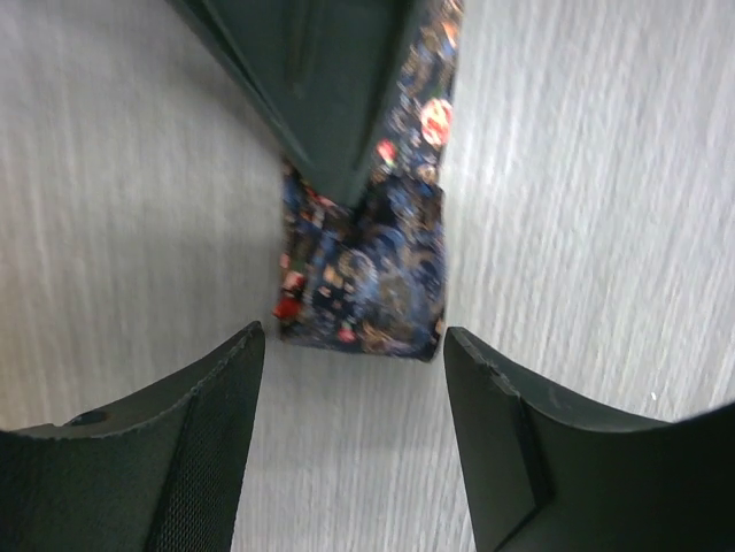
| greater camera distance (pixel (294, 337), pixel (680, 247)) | Pixel (680, 247) |
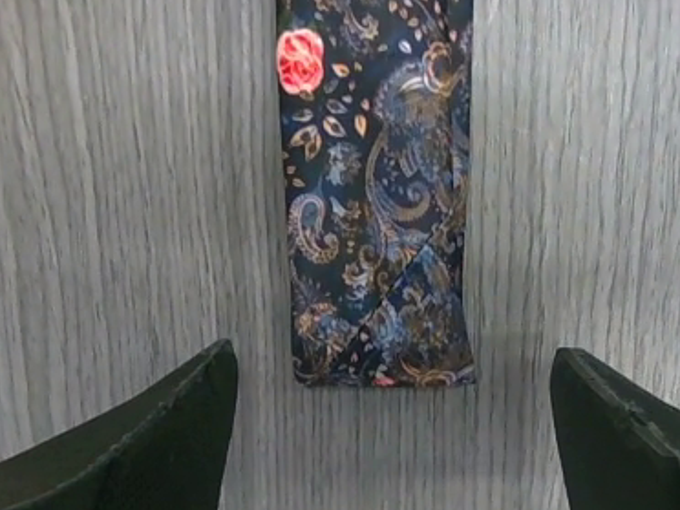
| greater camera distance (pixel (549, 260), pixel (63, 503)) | Pixel (549, 260) |
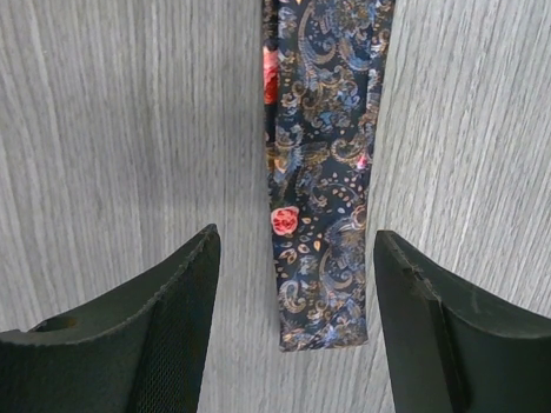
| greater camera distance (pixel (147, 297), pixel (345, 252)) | Pixel (345, 252) |
